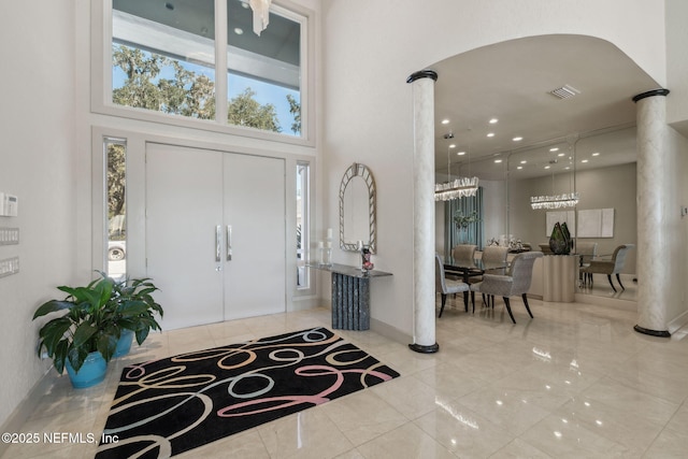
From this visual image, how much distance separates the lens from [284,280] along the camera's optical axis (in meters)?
5.03

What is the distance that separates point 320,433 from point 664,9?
245 inches

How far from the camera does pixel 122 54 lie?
397 cm

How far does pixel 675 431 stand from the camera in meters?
1.99

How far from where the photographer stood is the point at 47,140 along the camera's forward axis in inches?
108

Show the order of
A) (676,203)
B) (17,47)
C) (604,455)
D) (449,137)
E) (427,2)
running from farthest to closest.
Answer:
(449,137), (676,203), (427,2), (17,47), (604,455)

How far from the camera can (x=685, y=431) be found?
1.99 m

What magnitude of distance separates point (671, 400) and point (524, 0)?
11.7ft

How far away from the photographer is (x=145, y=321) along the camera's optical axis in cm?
292

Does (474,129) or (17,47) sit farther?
(474,129)

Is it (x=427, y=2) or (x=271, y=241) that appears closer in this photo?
(x=427, y=2)

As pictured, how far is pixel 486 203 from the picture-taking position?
7309 millimetres

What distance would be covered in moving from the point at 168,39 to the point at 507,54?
4462 mm

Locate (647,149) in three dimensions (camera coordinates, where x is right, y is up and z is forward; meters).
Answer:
(3.83, 1.00, 3.80)

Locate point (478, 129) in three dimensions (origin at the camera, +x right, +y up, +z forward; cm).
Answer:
(241, 179, 539)

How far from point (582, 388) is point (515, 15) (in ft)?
11.0

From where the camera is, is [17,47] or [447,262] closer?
[17,47]

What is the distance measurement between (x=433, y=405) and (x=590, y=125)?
543cm

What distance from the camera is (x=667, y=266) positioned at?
3.87 metres

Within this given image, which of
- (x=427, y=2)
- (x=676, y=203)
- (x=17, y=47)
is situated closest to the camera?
(x=17, y=47)

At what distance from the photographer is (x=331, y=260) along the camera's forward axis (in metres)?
5.10

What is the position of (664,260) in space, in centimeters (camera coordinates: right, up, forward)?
(407, -40, 382)

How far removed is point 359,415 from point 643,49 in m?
4.82
